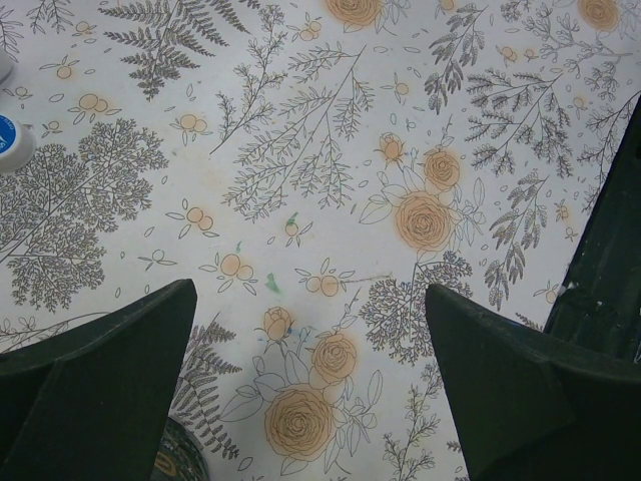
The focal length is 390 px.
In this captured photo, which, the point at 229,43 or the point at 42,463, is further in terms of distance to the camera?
the point at 229,43

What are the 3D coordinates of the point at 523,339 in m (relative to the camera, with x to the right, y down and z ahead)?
(0.049, 0.022, 0.090)

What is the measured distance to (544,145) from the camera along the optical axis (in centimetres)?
29.2

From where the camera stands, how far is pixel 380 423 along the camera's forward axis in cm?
23.0

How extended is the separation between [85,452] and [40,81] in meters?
0.239

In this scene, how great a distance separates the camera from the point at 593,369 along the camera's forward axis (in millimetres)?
69

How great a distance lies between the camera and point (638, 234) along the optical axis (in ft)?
0.967

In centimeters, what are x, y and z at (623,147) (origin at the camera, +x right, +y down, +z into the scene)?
(24.7, -7.7, 30.9)

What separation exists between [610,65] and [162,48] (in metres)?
0.351

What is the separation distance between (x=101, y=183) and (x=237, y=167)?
0.080 m

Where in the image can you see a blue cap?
(6, 140)

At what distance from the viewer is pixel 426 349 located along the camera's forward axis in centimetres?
24.4

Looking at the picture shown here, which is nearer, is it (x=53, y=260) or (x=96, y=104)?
(x=53, y=260)

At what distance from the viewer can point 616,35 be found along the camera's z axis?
0.329 meters

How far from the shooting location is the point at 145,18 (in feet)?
0.835

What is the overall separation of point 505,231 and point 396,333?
0.353 ft

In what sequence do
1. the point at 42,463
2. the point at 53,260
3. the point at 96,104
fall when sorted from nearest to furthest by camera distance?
the point at 42,463 → the point at 53,260 → the point at 96,104

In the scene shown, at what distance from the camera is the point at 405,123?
27.4cm
